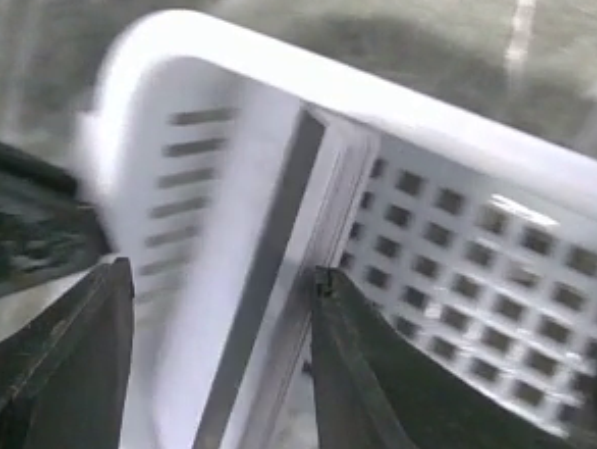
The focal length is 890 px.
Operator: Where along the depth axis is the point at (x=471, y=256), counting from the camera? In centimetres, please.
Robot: Maybe 17.4 cm.
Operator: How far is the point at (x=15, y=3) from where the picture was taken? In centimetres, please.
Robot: That's 24.2 cm.
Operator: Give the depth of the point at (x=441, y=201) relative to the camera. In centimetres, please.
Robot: The point at (x=441, y=201) sits about 17.7 cm away.
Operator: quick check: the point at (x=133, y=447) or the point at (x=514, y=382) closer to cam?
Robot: I'd say the point at (x=514, y=382).
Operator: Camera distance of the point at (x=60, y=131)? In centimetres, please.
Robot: I'd estimate 24.2 cm.
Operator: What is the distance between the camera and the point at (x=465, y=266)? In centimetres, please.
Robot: Around 17.5 cm.
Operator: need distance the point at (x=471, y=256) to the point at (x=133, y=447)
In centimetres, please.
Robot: Just about 8.6 cm.
